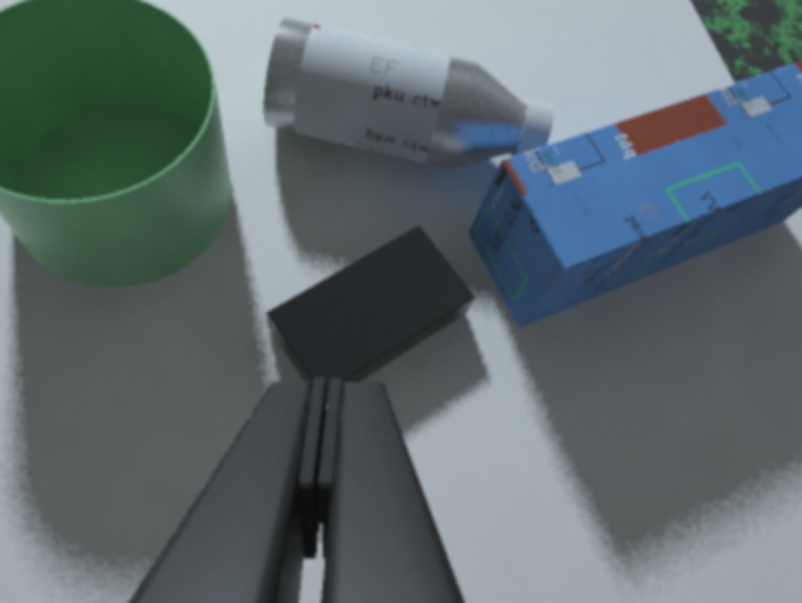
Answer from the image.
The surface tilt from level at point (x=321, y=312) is 0°.
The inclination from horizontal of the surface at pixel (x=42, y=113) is 90°.
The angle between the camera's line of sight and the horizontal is 66°.
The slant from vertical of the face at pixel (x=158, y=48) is 0°.
